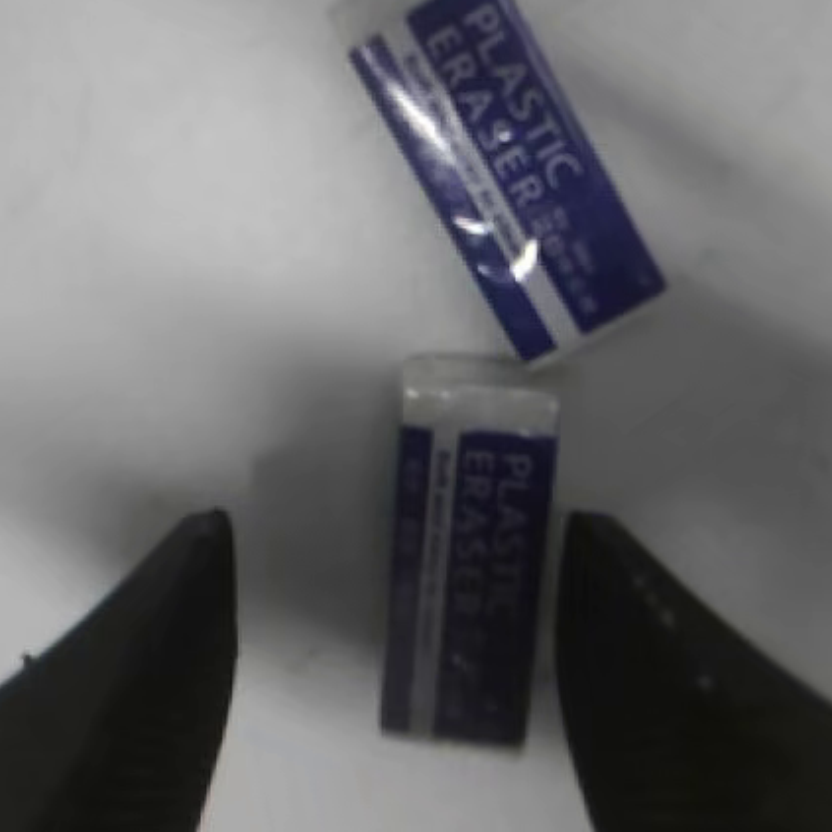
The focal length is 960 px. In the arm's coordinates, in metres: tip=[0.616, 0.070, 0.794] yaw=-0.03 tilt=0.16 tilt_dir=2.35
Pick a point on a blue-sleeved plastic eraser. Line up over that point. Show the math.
Blue-sleeved plastic eraser: at (471, 567)
Going straight down, the gripper lands at: (399, 581)
Offset right in the picture ≈ 0.009 m
Offset up in the picture ≈ 0.003 m
Picture right, in the arm's axes = (cos(yaw), sin(yaw)) = (cos(-0.03), sin(-0.03)) = (1.000, -0.030)
Picture up, in the arm's axes = (-sin(yaw), cos(yaw)) = (0.030, 1.000)
Move = offset right × picture right + offset up × picture up = 0.009 × (1.000, -0.030) + 0.003 × (0.030, 1.000) = (0.009, 0.003) m
New position = tip + move = (0.616, 0.070) + (0.009, 0.003) = (0.625, 0.073) m
Length of the move = √(0.009² + 0.003²) = 0.009 m
Lined up to begin with (within 0.02 m)? 0.009 < 0.02, so yes
